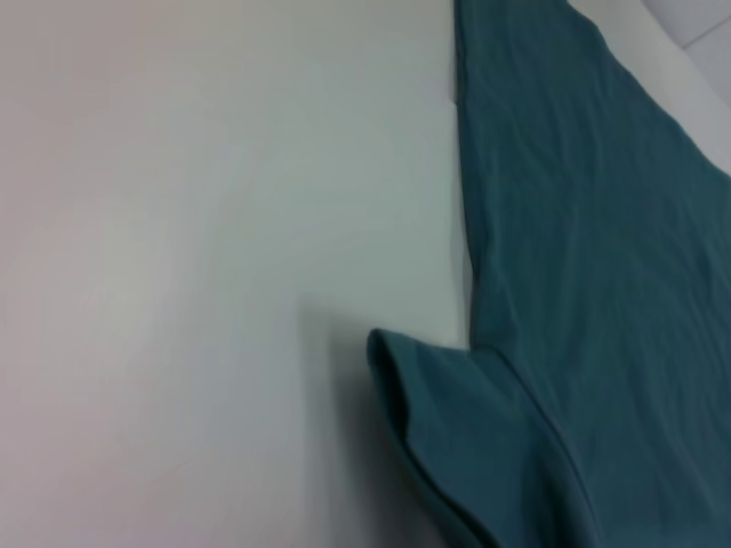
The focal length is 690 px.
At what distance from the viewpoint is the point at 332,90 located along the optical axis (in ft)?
0.941

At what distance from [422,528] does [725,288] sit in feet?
1.442

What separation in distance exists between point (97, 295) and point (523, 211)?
0.790 ft

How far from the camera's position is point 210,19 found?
0.250 meters

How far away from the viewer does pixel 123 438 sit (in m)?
0.160

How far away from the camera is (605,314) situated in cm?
37.2

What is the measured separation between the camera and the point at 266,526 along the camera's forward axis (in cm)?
17.6

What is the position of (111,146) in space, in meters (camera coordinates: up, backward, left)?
(0.037, -0.194, 0.068)

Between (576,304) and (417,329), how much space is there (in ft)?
0.430

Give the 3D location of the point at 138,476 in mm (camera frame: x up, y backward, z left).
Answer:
(-45, -159, 49)

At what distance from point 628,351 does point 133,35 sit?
0.287m

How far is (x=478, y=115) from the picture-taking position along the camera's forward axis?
36.9cm

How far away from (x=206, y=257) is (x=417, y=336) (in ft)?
0.291

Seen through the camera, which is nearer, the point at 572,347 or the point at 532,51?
the point at 572,347

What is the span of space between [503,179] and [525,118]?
0.261 feet

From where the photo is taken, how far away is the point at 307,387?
0.675 ft

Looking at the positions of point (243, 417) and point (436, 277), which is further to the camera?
point (436, 277)

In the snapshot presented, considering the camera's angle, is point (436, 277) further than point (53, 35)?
Yes

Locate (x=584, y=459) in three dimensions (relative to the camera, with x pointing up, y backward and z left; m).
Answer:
(-0.075, -0.289, -0.093)

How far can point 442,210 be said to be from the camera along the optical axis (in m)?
0.306

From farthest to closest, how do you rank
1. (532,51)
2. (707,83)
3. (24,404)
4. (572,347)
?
(707,83)
(532,51)
(572,347)
(24,404)

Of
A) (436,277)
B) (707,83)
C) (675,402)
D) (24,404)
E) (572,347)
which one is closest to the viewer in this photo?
(24,404)

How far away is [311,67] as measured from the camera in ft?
0.927
